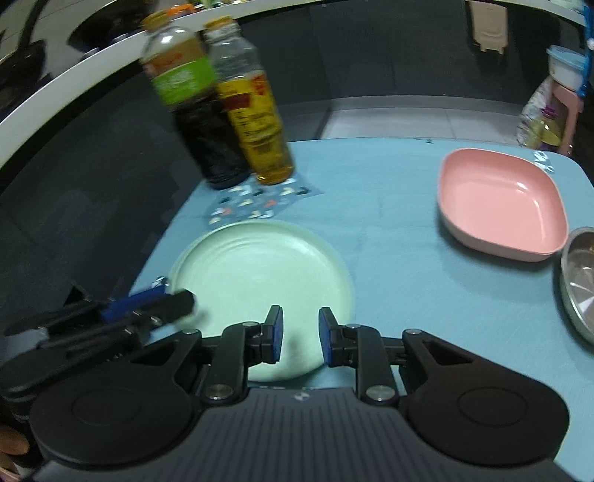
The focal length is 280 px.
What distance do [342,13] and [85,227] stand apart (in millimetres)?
1527

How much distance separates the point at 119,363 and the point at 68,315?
138 mm

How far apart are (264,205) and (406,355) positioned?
0.278 metres

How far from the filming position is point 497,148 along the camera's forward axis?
0.964 feet

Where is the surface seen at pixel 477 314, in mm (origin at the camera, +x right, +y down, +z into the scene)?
(143, 54, 184)

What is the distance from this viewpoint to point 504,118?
117.4 cm

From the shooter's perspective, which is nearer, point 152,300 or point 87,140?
point 152,300

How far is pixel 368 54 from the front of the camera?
123.8 centimetres

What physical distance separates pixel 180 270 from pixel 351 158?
25.9 centimetres

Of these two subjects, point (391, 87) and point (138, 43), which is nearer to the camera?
point (138, 43)

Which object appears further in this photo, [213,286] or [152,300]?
[213,286]

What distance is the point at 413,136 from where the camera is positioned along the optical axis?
1253mm

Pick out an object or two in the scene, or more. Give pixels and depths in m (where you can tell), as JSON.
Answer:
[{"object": "blue desk", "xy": [390, 296], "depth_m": 0.218}, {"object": "steel bowl", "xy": [579, 285]}]

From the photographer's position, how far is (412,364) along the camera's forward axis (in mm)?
74

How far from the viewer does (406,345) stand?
0.082 m

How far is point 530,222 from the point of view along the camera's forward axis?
0.690 ft

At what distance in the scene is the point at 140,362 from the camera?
68mm

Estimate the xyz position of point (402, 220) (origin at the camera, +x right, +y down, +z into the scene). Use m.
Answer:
(0.103, -0.027, 0.264)
